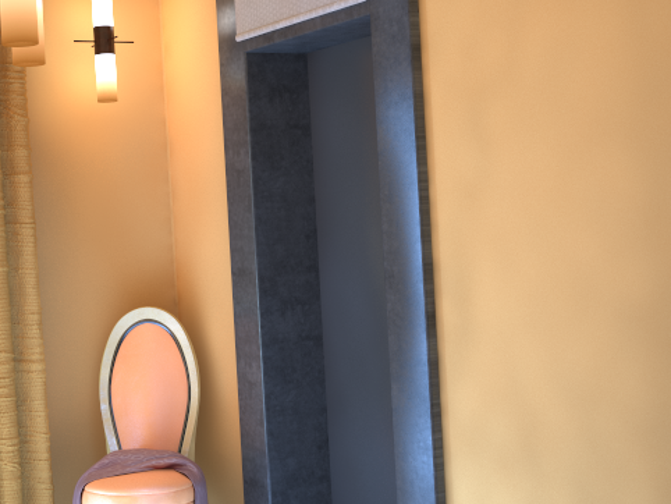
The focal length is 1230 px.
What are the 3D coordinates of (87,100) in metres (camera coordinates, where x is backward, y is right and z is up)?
(-5.33, -1.09, 0.66)

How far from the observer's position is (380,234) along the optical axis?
15.3ft

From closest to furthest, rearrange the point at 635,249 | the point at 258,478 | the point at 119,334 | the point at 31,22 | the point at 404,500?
the point at 31,22
the point at 635,249
the point at 404,500
the point at 258,478
the point at 119,334

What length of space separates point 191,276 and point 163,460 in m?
0.88

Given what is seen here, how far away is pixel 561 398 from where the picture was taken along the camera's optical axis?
140 inches

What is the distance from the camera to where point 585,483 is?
349cm

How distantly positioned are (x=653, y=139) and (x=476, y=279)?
80 centimetres

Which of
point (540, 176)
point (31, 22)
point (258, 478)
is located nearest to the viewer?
point (31, 22)

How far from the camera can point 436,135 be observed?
12.9 ft

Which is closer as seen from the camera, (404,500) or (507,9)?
(507,9)

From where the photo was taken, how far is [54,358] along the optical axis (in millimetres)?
5241

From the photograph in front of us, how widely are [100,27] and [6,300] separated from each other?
3.98 ft

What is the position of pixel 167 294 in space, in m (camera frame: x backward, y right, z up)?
(-5.54, -0.76, -0.19)

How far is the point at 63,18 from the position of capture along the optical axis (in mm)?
5266

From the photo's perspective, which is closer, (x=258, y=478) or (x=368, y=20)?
(x=368, y=20)

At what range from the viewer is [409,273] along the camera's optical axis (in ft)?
13.2

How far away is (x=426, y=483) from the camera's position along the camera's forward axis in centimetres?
403

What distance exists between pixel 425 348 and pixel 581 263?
72 centimetres

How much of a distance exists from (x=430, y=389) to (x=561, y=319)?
0.62m

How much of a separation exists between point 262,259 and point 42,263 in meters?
1.02

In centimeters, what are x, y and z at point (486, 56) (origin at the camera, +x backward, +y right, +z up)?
(-371, 44, 58)

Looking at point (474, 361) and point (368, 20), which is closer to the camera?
point (474, 361)

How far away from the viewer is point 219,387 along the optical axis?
17.3 feet
